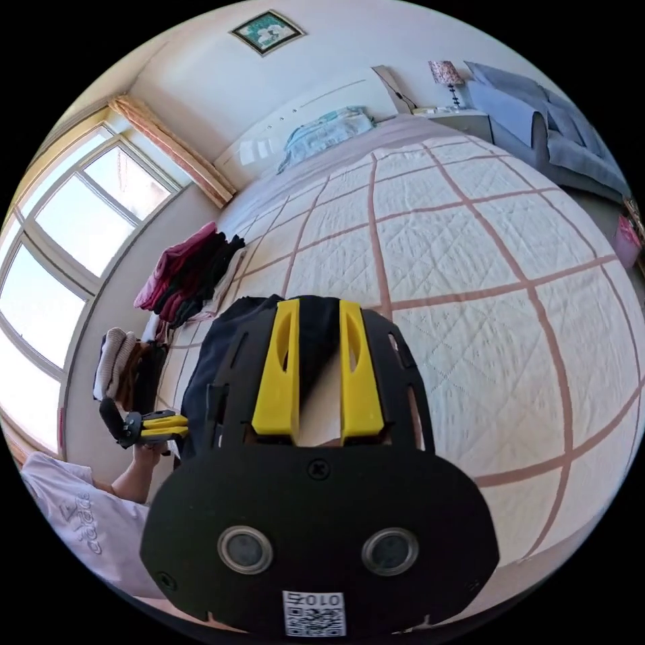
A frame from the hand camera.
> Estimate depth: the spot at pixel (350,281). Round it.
about 29 centimetres
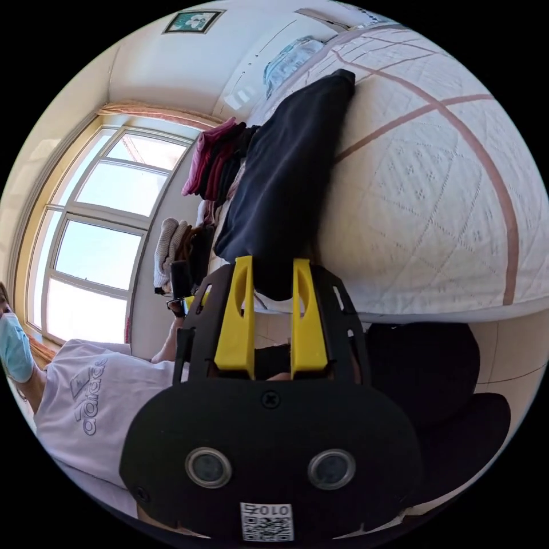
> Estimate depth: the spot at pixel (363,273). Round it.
about 14 centimetres
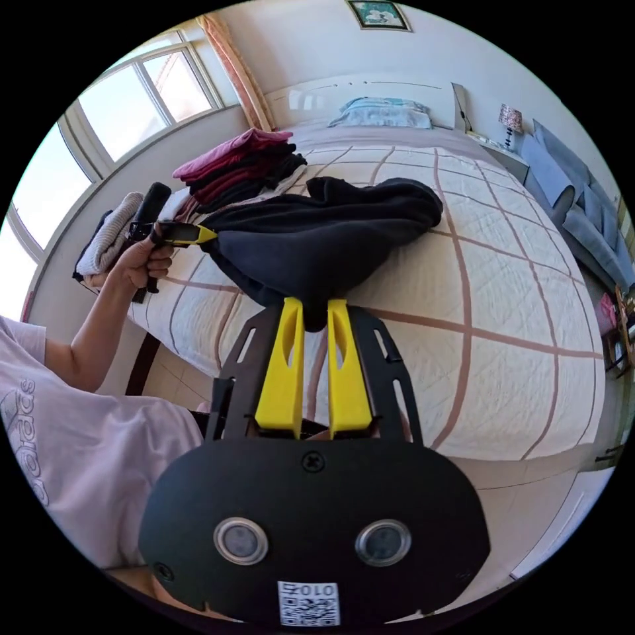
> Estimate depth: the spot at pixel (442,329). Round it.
about 22 centimetres
